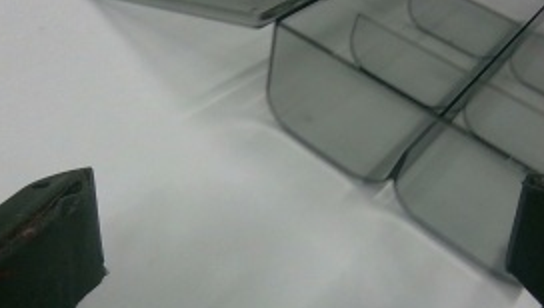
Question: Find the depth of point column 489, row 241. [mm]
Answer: 143mm

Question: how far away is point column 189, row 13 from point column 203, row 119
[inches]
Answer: 2.8in

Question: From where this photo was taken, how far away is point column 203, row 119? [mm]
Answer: 181mm

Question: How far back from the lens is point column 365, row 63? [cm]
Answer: 21.9cm

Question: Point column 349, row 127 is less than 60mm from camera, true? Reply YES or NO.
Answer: NO

